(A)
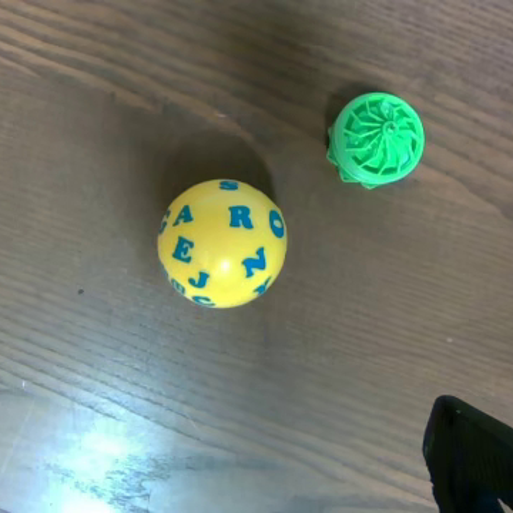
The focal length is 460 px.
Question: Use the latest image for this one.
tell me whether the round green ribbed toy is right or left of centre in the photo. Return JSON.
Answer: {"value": "right"}

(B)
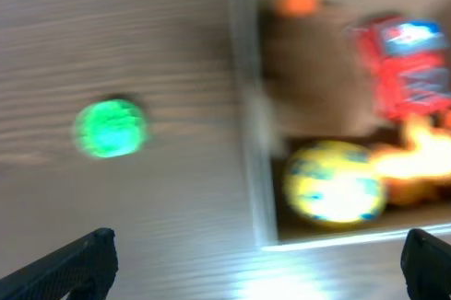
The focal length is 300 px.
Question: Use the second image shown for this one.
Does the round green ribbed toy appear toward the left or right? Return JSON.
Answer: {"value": "left"}

